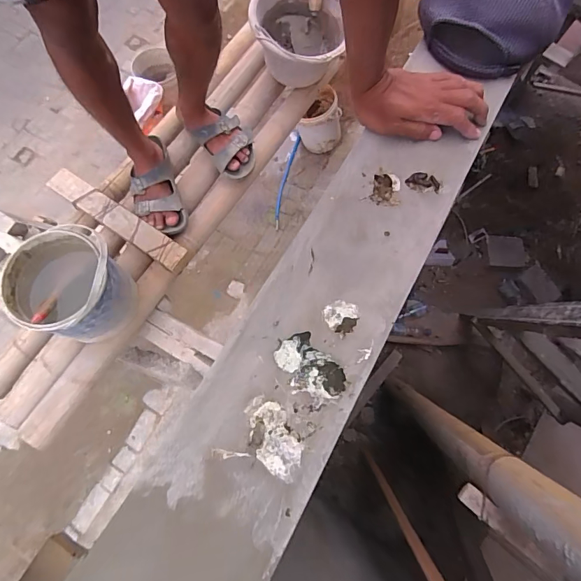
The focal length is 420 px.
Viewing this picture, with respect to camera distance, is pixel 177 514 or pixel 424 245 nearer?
pixel 177 514

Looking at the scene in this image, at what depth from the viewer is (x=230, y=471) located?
14.98 inches

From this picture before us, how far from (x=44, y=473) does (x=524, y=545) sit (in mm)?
2132

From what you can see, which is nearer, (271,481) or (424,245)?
(271,481)

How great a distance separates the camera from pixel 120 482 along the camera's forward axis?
2.040 meters

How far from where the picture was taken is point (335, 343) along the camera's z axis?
0.412 metres

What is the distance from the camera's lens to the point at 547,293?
6.295ft

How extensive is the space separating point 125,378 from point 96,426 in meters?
0.245

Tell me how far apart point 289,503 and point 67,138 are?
8.867 ft

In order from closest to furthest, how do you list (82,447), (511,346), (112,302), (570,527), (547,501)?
1. (570,527)
2. (547,501)
3. (112,302)
4. (511,346)
5. (82,447)

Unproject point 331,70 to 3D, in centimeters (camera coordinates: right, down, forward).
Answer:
(10.9, -57.9, 106.0)

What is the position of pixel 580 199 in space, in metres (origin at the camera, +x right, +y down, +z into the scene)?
(1.501, -0.475, 2.123)

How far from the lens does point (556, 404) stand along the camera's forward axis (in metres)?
1.528

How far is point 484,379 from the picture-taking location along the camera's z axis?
188.7 cm

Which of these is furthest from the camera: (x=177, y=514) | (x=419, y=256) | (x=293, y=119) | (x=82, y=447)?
(x=82, y=447)

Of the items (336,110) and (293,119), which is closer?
(293,119)

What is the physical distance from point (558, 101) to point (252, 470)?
2.695 m

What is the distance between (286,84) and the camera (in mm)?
1047

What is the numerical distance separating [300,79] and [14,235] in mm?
801

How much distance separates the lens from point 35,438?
2.742ft

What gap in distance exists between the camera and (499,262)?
2035 millimetres

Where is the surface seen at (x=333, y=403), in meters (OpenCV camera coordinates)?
(0.039, 0.101, 0.395)

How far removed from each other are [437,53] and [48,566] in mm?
659
